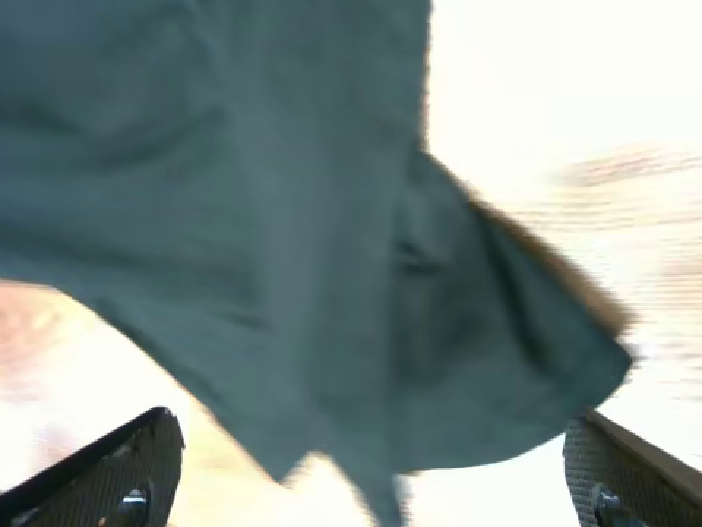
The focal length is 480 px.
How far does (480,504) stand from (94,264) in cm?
27.9

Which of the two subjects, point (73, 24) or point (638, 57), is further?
point (73, 24)

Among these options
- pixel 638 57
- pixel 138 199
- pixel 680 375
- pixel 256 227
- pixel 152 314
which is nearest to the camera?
pixel 638 57

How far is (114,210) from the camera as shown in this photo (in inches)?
11.55

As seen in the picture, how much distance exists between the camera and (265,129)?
24.1 cm

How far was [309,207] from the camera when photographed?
0.802ft

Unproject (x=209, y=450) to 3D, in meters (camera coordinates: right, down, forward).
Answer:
(-0.100, 0.132, 0.341)

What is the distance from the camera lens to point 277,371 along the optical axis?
0.287 m

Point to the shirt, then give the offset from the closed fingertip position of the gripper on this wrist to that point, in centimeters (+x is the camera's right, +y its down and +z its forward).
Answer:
(274, 220), offset (-4.4, -5.7, 16.0)

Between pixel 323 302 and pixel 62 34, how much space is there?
208 millimetres

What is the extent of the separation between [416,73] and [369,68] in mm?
22

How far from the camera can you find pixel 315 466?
1.008ft

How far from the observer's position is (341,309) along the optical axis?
0.256 m

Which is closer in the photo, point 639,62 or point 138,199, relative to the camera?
point 639,62

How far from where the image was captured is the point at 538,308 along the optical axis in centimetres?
21.8

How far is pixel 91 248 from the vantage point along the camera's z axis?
30.8 centimetres

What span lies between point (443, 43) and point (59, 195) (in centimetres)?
25.2

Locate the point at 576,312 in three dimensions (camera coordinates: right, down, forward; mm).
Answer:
(103, 22, 212)
